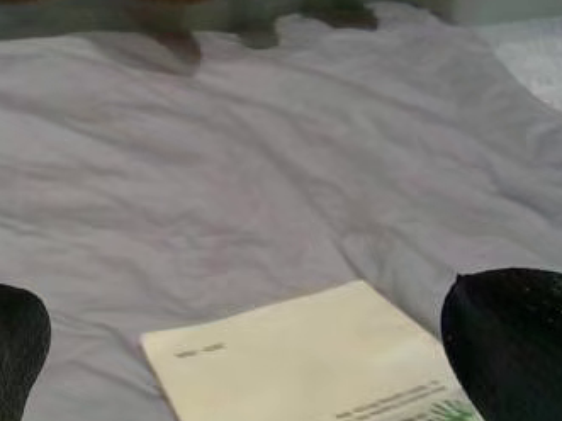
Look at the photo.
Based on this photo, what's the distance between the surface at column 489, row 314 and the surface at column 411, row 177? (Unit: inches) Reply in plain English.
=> distance from the surface at column 489, row 314 to the surface at column 411, row 177 is roughly 24.5 inches
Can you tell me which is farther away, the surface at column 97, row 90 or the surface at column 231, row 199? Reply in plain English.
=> As for the surface at column 97, row 90 and the surface at column 231, row 199, the farther away is the surface at column 97, row 90.
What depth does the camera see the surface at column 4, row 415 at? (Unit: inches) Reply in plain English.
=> Looking through the camera, the surface at column 4, row 415 is about 3.3 inches away.
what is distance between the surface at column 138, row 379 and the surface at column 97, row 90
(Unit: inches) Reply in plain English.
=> Between the surface at column 138, row 379 and the surface at column 97, row 90, the distance is 18.1 inches.
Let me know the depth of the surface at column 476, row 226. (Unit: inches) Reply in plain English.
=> By my estimate, the surface at column 476, row 226 is 25.1 inches from the camera.
